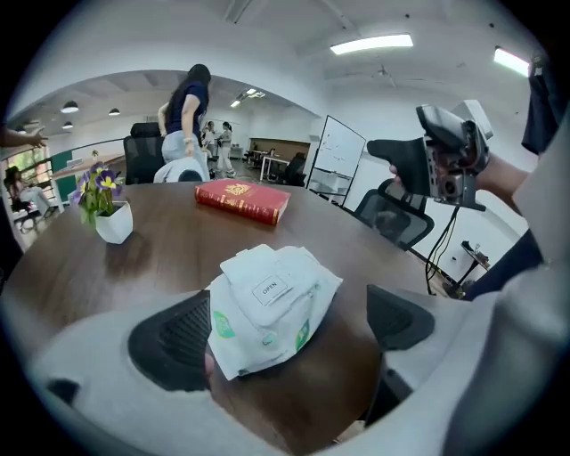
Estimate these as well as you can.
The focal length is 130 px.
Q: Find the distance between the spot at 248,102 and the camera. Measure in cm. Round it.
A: Its depth is about 449 cm.
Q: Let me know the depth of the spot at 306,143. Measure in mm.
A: That's 3653 mm.
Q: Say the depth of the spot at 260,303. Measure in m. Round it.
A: Around 0.14 m.
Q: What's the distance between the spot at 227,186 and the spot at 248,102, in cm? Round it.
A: Close to 680 cm.
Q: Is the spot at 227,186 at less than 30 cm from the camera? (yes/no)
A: no
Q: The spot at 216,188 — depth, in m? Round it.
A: About 0.39 m from the camera.
